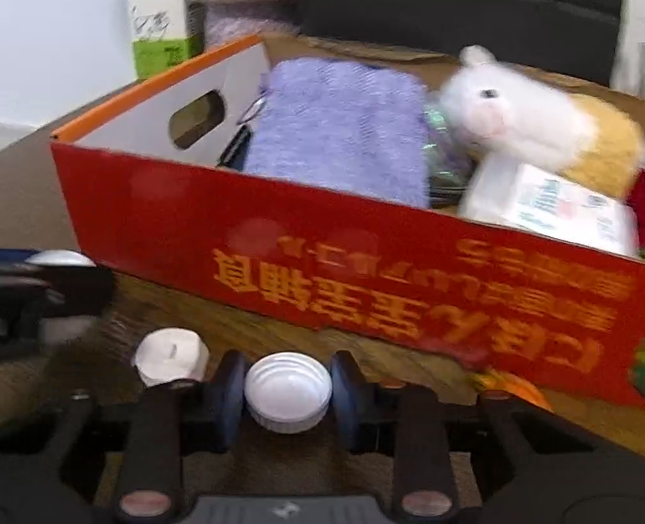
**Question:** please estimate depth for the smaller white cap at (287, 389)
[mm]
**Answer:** 119 mm, roughly.

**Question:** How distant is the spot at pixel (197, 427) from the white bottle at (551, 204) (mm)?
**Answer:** Approximately 179 mm.

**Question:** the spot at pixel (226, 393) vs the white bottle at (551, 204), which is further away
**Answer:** The white bottle at (551, 204).

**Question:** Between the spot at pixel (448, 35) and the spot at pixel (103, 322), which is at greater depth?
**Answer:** The spot at pixel (448, 35) sits farther back.

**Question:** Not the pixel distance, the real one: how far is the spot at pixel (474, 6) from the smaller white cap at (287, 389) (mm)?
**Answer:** I'd say 329 mm.

